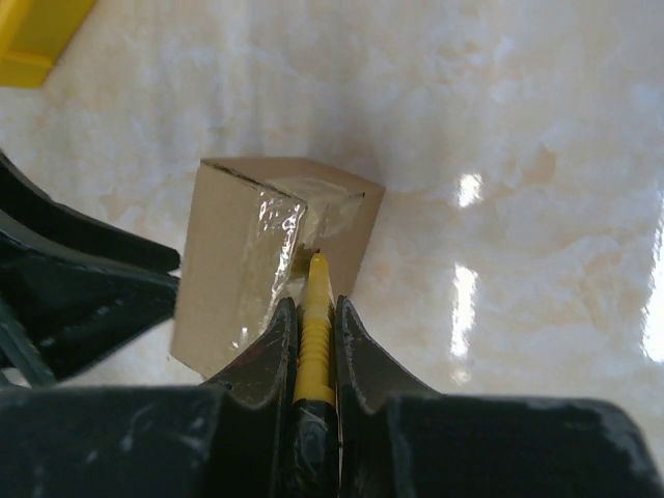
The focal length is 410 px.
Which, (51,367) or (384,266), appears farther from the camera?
(384,266)

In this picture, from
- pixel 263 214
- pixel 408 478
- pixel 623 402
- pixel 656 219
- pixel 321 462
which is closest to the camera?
pixel 408 478

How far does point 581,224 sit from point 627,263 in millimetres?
29

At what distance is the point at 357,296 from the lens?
0.918ft

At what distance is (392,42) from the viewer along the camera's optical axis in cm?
23.7

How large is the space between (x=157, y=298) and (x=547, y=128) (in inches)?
8.84

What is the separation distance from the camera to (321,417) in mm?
86

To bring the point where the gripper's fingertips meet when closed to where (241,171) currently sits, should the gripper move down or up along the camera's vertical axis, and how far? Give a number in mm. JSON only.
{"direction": "up", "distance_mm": 57}

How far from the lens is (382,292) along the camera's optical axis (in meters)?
0.272

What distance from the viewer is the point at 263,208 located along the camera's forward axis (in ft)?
0.579

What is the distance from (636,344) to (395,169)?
6.39 inches

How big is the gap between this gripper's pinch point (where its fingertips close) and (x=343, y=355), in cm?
5.6

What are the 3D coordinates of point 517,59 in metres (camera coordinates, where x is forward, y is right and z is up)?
(0.212, 0.097, 0.101)

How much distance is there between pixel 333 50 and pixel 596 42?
142 mm

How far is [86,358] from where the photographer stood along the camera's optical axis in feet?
0.653

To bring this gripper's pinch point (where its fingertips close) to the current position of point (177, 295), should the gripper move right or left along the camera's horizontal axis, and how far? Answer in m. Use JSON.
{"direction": "left", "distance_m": 0.076}

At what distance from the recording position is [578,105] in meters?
0.204

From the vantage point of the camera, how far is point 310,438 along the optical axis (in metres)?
0.083

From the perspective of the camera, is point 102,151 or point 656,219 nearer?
point 656,219

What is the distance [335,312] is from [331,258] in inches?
3.54

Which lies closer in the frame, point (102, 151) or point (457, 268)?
point (457, 268)

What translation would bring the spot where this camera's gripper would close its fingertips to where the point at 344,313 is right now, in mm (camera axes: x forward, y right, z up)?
(-25, 8, 2)

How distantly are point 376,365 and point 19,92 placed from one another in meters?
0.487

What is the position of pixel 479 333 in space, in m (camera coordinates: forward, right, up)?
(0.248, 0.091, -0.050)

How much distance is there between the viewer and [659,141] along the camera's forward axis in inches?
7.58

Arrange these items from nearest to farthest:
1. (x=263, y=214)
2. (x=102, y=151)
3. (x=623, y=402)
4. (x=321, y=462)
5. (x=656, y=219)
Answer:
1. (x=321, y=462)
2. (x=263, y=214)
3. (x=656, y=219)
4. (x=623, y=402)
5. (x=102, y=151)

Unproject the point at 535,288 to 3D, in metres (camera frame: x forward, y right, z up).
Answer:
(0.229, 0.116, -0.021)
